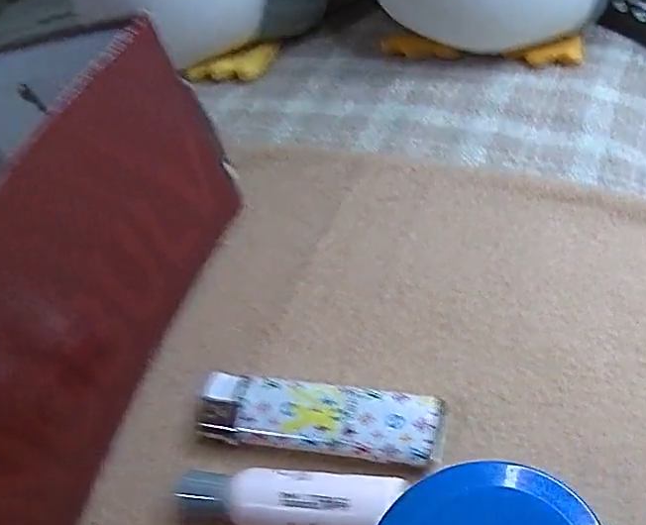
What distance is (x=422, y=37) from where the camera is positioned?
11.76 inches

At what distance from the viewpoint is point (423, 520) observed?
0.10 m

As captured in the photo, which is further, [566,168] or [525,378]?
[566,168]

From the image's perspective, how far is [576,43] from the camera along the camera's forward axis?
10.96 inches

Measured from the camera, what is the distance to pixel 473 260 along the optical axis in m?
0.22

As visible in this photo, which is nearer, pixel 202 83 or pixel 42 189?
pixel 42 189

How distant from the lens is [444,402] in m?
0.19

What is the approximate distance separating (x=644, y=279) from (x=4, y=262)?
20.8cm

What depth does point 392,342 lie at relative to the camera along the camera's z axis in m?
0.21

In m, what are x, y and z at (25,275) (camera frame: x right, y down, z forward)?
(-0.091, -0.001, 0.172)

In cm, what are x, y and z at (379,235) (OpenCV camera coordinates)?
(2.2, -1.0, 23.7)

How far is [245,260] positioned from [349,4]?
20.1 centimetres

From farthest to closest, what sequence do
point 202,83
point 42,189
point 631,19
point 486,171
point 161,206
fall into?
point 202,83 → point 631,19 → point 486,171 → point 161,206 → point 42,189

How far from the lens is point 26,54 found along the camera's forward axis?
0.23 metres

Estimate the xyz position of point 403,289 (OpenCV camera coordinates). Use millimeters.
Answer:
(29, 10, 218)

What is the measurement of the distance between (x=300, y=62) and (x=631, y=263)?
217mm

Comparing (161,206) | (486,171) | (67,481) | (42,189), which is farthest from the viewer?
(486,171)

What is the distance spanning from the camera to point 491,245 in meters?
0.22

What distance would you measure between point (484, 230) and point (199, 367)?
0.12m

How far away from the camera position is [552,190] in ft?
0.75

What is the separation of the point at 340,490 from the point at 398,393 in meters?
0.04

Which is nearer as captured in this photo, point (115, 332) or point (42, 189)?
point (42, 189)

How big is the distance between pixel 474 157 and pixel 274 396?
13.1 cm
